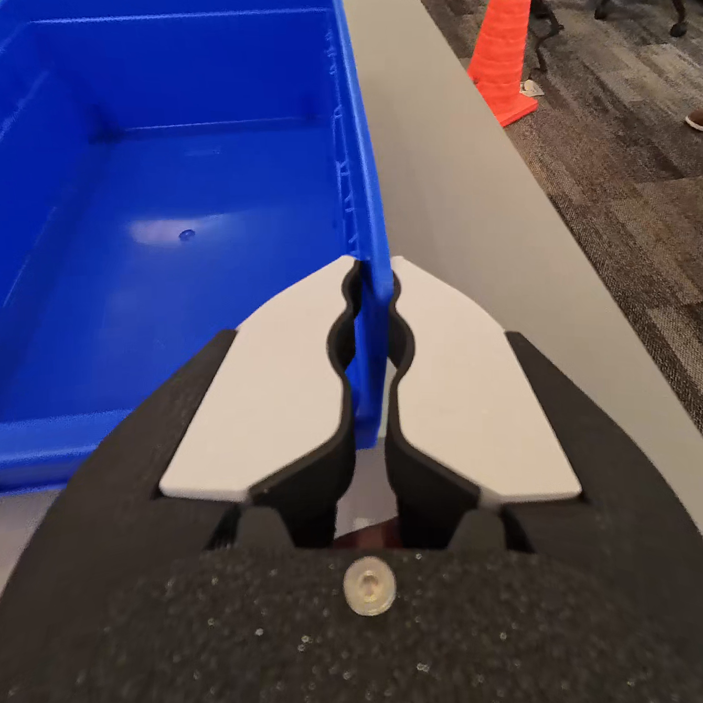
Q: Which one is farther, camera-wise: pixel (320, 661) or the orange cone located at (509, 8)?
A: the orange cone located at (509, 8)
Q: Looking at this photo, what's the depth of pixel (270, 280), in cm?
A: 24.4 cm
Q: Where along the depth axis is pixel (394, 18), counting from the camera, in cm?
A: 42.7 cm
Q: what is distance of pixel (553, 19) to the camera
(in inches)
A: 76.0 in
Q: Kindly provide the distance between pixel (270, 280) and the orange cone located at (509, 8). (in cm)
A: 160.0 cm
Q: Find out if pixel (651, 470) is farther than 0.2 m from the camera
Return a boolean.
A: false
